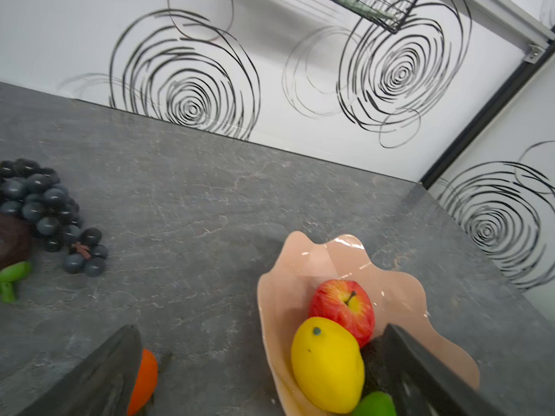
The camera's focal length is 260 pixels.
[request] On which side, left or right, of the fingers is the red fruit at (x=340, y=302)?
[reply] The red fruit at (x=340, y=302)? right.
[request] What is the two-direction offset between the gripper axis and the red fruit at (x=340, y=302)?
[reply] It's 0.085 m right and 0.136 m down.
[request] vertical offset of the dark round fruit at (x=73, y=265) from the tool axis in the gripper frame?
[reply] It's 0.084 m down.
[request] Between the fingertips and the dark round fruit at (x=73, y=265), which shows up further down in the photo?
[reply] In the photo, the fingertips appear further down.
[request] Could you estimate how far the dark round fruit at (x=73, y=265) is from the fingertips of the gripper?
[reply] Roughly 0.237 m.
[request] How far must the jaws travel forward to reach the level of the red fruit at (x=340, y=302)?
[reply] 0.132 m more.
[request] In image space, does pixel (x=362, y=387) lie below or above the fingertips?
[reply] Pixel (x=362, y=387) appears below the fingertips in the photo.
